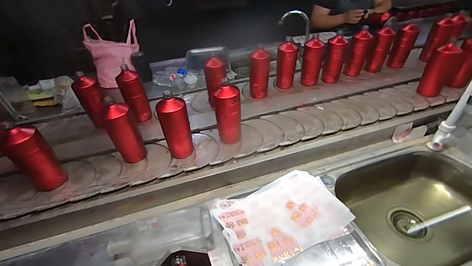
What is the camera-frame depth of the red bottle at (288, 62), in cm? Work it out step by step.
Edge pixels: (289, 36), (282, 89)
Physical size across the view ~ 22.6 cm
Size in pixels = sqrt((289 - 282)**2 + (89 - 36)**2) = 53 px
Focal length ~ 230 px
Distance = focal length * physical size / size in pixels = 230 * 22.6 / 53 = 98.1 cm
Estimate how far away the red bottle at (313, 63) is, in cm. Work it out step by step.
Edge pixels: (316, 34), (308, 86)
Physical size across the view ~ 22.6 cm
Size in pixels = sqrt((316 - 308)**2 + (86 - 34)**2) = 53 px
Distance = focal length * physical size / size in pixels = 230 * 22.6 / 53 = 98.1 cm
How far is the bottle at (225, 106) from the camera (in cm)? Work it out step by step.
Edge pixels: (225, 77), (229, 144)
Physical size across the view ~ 20.9 cm
Size in pixels = sqrt((229 - 225)**2 + (144 - 77)**2) = 67 px
Distance = focal length * physical size / size in pixels = 230 * 20.9 / 67 = 71.7 cm
